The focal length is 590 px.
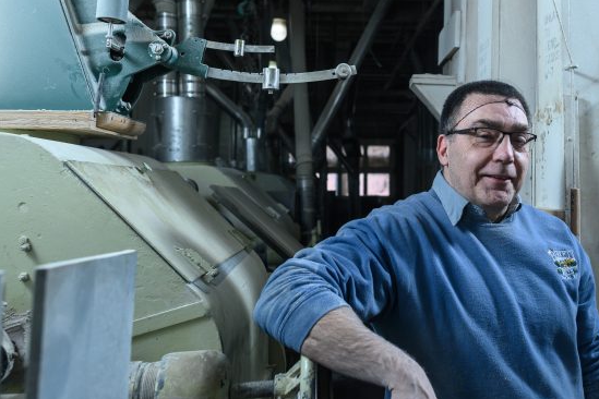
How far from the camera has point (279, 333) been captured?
1107 mm

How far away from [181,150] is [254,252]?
1.10m

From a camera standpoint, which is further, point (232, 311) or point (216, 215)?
point (216, 215)

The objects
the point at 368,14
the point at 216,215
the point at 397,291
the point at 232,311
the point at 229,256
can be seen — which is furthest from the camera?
the point at 368,14

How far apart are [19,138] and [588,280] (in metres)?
1.55

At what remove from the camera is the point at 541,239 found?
4.86 ft

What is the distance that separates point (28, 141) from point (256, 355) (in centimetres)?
120

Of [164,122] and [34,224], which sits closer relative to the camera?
[34,224]

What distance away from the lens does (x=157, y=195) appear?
2.20m

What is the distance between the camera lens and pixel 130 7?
440cm

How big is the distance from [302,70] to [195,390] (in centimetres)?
434

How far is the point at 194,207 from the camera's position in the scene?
2595 mm

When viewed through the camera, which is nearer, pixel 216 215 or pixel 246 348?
pixel 246 348

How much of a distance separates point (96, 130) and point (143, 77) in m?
0.34

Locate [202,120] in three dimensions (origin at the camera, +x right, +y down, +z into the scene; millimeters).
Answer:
(-649, -529, 3962)

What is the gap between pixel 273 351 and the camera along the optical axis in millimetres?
2734

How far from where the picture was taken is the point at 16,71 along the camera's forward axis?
1993 millimetres

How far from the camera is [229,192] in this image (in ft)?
11.6

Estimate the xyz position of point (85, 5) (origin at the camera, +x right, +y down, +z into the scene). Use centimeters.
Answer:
(-74, -67, 205)

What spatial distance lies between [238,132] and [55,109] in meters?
5.61

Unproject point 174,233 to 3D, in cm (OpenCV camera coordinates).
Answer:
(-40, 11, 191)

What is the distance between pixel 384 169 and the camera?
1225cm

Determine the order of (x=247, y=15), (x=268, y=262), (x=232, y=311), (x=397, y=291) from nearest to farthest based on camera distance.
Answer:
(x=397, y=291) < (x=232, y=311) < (x=268, y=262) < (x=247, y=15)
